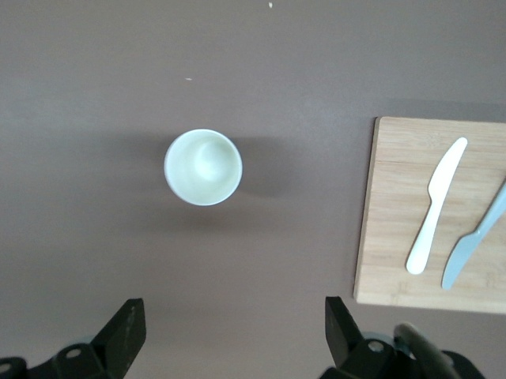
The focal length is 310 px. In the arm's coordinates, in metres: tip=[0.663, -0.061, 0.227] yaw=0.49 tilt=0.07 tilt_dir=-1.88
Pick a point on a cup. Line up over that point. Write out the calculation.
Cup: at (202, 166)
Going straight down, the gripper lands at: (253, 208)
Offset right in the picture ~ -0.061 m
Offset up in the picture ~ 0.055 m
Picture right, in the arm's axes = (cos(yaw), sin(yaw)) = (cos(0.49), sin(0.49)) = (0.882, 0.471)
Picture up, in the arm's axes = (-sin(yaw), cos(yaw)) = (-0.471, 0.882)
Move = offset right * picture right + offset up * picture up = -0.061 * (0.882, 0.471) + 0.055 * (-0.471, 0.882) = (-0.080, 0.020) m
New position = tip + move = (0.663, -0.061) + (-0.080, 0.020) = (0.583, -0.041) m
Distance to move = sqrt((-0.080)**2 + 0.020**2) = 0.082 m
Lined up before moving (within 0.02 m)? 0.082 >= 0.02, so no
